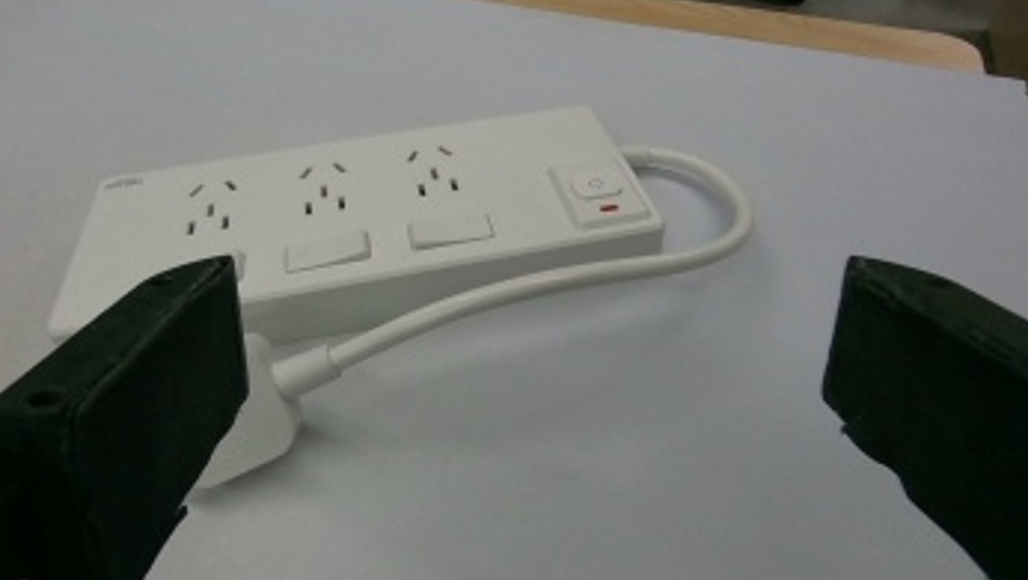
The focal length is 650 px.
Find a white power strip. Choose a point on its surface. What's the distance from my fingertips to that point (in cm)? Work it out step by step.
Where the fingertips would meet: at (524, 287), depth ≈ 11.2 cm
White power strip: at (375, 224), depth ≈ 23.6 cm
Ahead = object depth - fingertip depth = 23.6 - 11.2 = 12.4 cm
Right of the fingertips ≈ -4.4 cm
Down from the fingertips ≈ -1.4 cm
Total distance = √(ahead² + right² + down²) = √(12.4² + (-4.4)² + (-1.4)²) = 13.2 cm
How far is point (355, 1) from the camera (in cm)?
44.5
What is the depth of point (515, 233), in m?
0.229
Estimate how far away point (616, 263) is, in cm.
19.2
